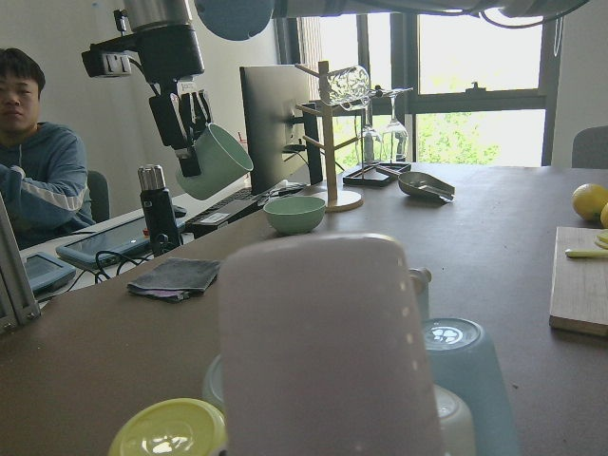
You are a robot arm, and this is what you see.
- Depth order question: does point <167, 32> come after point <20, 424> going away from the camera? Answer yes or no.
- yes
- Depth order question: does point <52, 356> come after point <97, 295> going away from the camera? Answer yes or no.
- no
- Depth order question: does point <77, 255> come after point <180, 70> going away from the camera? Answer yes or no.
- yes
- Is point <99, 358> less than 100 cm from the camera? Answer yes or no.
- yes
